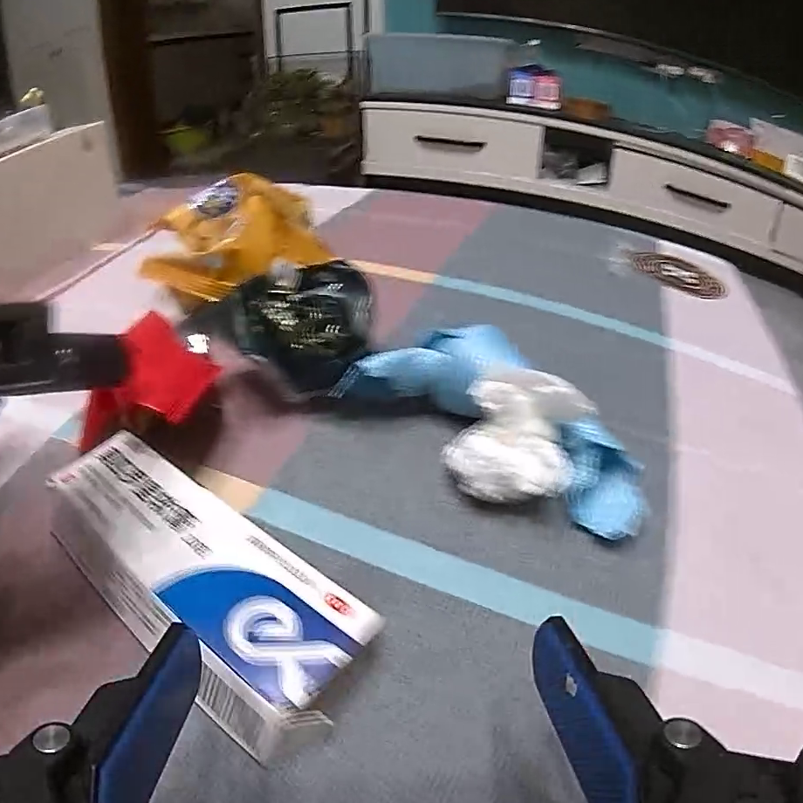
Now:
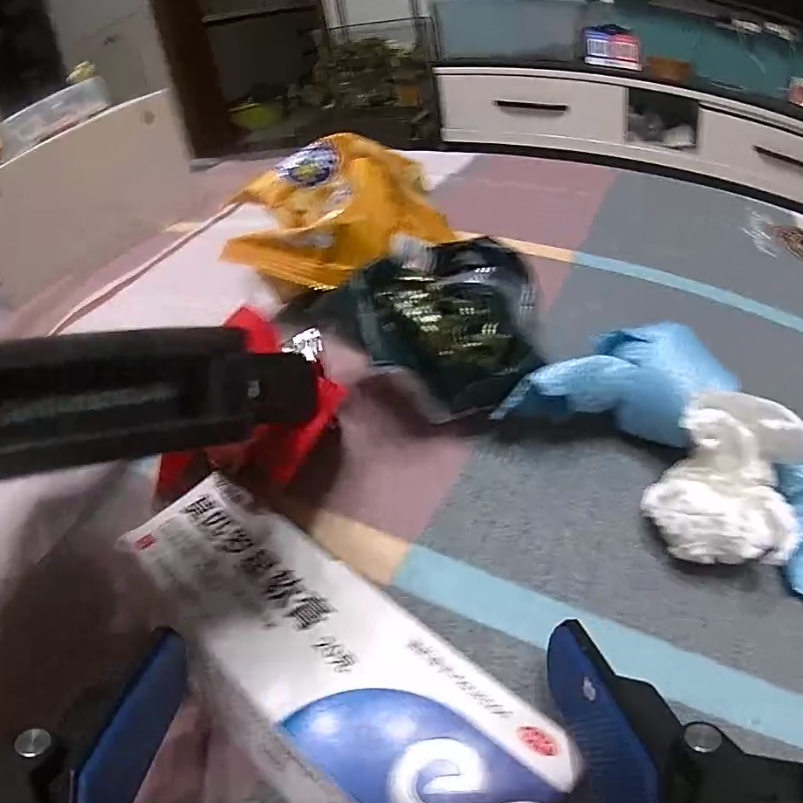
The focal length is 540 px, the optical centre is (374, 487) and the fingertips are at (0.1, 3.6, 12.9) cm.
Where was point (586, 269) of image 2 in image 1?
[442, 289]
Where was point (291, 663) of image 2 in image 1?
[163, 552]
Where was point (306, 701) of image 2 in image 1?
[171, 574]
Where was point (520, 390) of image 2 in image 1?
[351, 373]
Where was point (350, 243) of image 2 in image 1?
[239, 265]
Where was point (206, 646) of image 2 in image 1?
[103, 543]
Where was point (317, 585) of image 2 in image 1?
[187, 503]
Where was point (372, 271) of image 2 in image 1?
[247, 285]
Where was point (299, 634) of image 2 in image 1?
[171, 533]
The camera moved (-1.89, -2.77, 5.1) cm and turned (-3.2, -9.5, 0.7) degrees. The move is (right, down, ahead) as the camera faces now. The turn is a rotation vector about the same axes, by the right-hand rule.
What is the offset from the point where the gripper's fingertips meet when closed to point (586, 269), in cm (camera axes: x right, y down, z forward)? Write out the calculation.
In image 1: (442, 289)
Lens distortion: too large to triangulate
Estimated depth ≈ 24.6 cm
Right of the camera ≈ 10.9 cm
Down from the camera ≈ -11.3 cm
Offset = (right, down, depth) - fingertips = (10.9, -11.3, 24.6) - (0.1, 3.6, 12.9) = (10.8, -14.9, 11.7) cm
Is that point where the fingertips would close? no
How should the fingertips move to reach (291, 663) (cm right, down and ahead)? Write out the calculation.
In image 1: (163, 552)
Lens distortion: small
With the camera's turn undone = (163, 552) rotated by (3.2, 9.5, -0.7) degrees = (262, 521)
Parallax in y = 521 - 663 = -142 px
Pixels from centre = 521 - 487 = 34 px
Depth = (focal length × move down - pixels from centre × move ahead) / parallax = (540 × (-2.77) - 34 × 5.1) / (-142) = (-1495.8 - 173.4) / (-142) = -1669.2 / (-142) = 11.8 cm
Right of the camera ≈ -1.9 cm
Down from the camera ≈ 4.0 cm
Offset = (right, down, depth) - fingertips = (-1.9, 4.0, 11.8) - (0.1, 3.6, 12.9) = (-2.0, 0.4, -1.1) cm
Is that point where the fingertips would close? maybe
